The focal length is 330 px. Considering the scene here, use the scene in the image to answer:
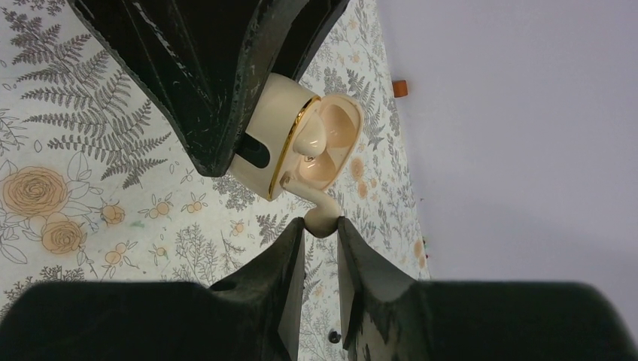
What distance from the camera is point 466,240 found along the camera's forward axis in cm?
72.5

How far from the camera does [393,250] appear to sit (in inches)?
26.08

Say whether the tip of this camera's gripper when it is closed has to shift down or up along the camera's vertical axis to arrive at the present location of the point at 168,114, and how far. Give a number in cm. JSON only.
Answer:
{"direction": "up", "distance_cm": 4.4}

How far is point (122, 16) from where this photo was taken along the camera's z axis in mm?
100

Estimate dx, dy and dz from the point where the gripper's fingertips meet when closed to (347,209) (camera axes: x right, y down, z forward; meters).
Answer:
(0.043, 0.024, 0.399)

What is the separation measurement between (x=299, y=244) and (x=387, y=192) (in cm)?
55.0

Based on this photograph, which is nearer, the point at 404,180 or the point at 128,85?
the point at 128,85

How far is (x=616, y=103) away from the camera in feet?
1.57

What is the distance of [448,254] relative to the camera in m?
0.77

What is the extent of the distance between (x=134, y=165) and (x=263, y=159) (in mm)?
238

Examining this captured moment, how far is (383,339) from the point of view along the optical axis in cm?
5.2

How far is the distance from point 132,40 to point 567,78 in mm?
607

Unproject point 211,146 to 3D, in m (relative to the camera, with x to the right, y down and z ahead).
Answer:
(-0.043, -0.015, 0.125)

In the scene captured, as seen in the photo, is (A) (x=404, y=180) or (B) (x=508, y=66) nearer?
(B) (x=508, y=66)

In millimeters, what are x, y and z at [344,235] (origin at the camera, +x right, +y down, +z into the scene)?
(8, 18, 117)

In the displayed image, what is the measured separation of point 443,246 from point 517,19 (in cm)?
48.4

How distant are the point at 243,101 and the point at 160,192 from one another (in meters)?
0.26

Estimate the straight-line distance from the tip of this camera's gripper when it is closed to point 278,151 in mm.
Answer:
45

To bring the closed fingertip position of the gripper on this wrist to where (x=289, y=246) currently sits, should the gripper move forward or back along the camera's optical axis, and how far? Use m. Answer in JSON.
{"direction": "back", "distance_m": 0.046}

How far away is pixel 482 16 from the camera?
539 mm

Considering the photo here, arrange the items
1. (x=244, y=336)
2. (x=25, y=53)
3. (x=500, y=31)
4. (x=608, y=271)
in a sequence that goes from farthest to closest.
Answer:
1. (x=608, y=271)
2. (x=500, y=31)
3. (x=25, y=53)
4. (x=244, y=336)

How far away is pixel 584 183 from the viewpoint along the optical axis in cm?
54.2

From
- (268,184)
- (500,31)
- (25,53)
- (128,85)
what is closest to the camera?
(268,184)

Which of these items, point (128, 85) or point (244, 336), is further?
point (128, 85)

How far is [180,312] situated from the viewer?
0.03m

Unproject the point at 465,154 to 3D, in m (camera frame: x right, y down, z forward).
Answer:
(0.287, -0.059, 0.650)

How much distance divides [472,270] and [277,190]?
73.3 cm
